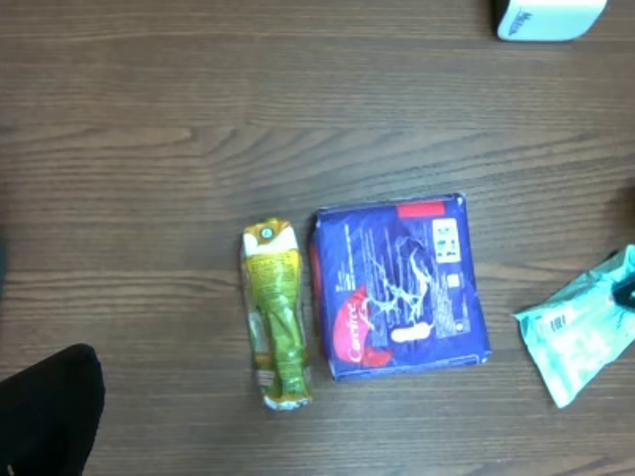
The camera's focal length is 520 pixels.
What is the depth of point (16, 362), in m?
0.40
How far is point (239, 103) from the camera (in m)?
0.46
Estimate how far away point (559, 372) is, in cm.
43.0
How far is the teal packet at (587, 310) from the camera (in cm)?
43.4
